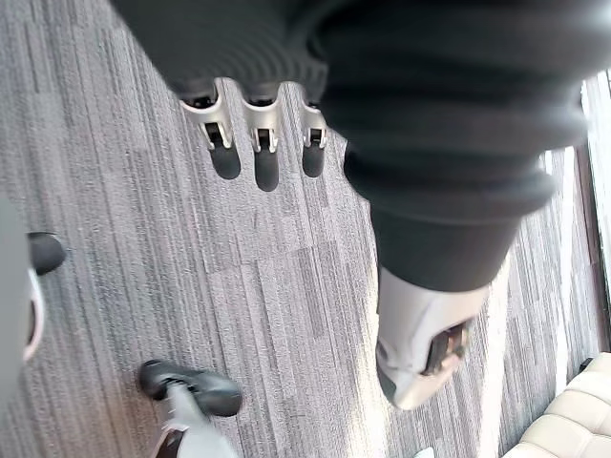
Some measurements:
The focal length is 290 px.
| depth to the point at (260, 171) (mm) | 190 |
| camera-nearest of the point at (379, 390) and the point at (147, 228) | point at (147, 228) |
| closest between the point at (547, 225) and the point at (109, 235) | point at (109, 235) |
